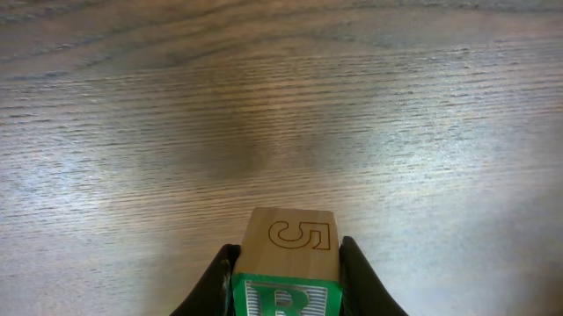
Distance (the spot at (60, 232), the spot at (308, 226)) (cm): 12.3
nearest pick (the spot at (439, 153), the spot at (31, 124)): spot at (31, 124)
viewer distance to the spot at (308, 226) (cm): 9.2
